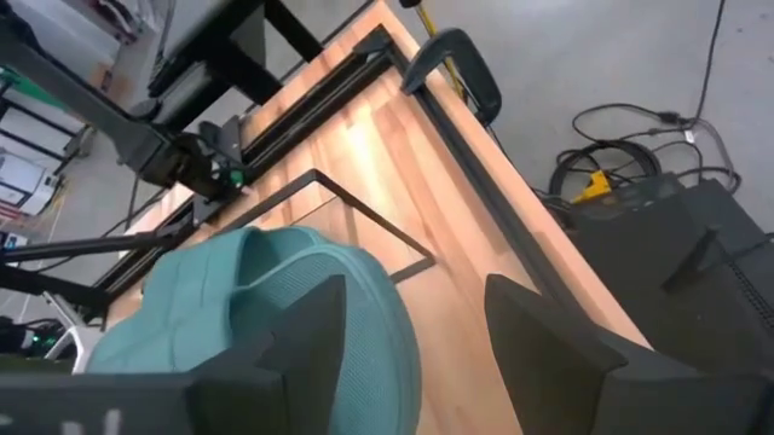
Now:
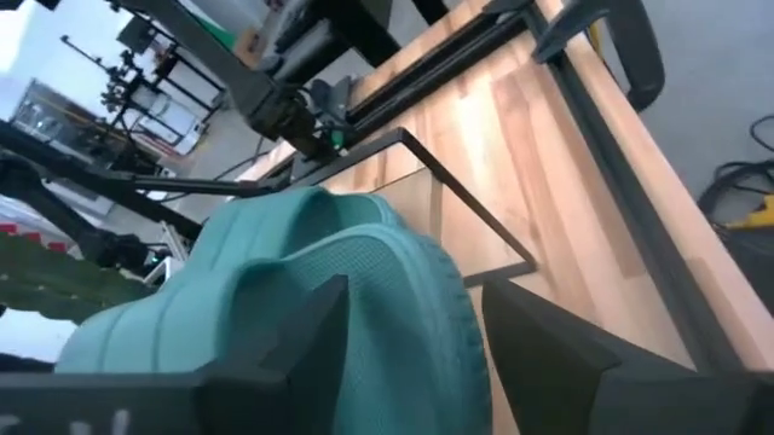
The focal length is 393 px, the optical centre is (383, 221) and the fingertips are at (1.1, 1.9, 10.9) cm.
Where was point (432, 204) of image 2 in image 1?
[347, 227]
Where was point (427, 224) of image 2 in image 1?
[347, 242]
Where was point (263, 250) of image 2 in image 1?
[216, 288]
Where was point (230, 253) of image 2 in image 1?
[183, 297]
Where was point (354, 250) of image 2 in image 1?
[311, 267]
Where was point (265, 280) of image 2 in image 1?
[242, 306]
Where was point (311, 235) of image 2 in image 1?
[256, 266]
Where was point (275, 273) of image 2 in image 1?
[248, 299]
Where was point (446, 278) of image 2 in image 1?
[382, 279]
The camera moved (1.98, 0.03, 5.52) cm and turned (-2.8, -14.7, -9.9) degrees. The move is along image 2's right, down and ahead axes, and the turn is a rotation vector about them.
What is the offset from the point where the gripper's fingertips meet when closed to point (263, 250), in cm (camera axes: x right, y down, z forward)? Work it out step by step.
In image 1: (216, 288)
Lens distortion: small
Corrected for the turn = (216, 288) rotated by (2.8, 14.7, 9.9) degrees = (319, 245)
Disparity in x = 319 - 263 = 56 px
Pixels from centre = 319 - 383 = -64 px
Depth = (focal length * move right - pixels from centre * move ahead) / disparity = (393 * 1.98 - (-64) * 5.52) / 56 = (778.14 - (-353.28)) / 56 = 1131.42 / 56 = 20.2 cm
Right of the camera = (x - centre x) * depth / focal length = (263 - 383) * 20.2 / 393 = -6.2 cm
Down from the camera = (y - centre y) * depth / focal length = (250 - 221) * 20.2 / 393 = 1.5 cm
Offset = (right, down, depth) - fingertips = (-6.2, 1.5, 20.2) - (1.1, 1.9, 10.9) = (-7.3, -0.4, 9.3) cm
Between the fingers? no
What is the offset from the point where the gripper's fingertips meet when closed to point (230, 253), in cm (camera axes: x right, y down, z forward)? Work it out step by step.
In image 1: (183, 297)
Lens distortion: small
Corrected for the turn = (183, 297) rotated by (2.8, 14.7, 9.9) degrees = (291, 247)
Disparity in x = 291 - 230 = 61 px
Pixels from centre = 291 - 383 = -92 px
Depth = (focal length * move right - pixels from centre * move ahead) / disparity = (393 * 1.98 - (-92) * 5.52) / 61 = (778.14 - (-507.84)) / 61 = 1285.98 / 61 = 21.1 cm
Right of the camera = (x - centre x) * depth / focal length = (230 - 383) * 21.1 / 393 = -8.2 cm
Down from the camera = (y - centre y) * depth / focal length = (253 - 221) * 21.1 / 393 = 1.7 cm
Offset = (right, down, depth) - fingertips = (-8.2, 1.7, 21.1) - (1.1, 1.9, 10.9) = (-9.3, -0.2, 10.2) cm
Between the fingers? no
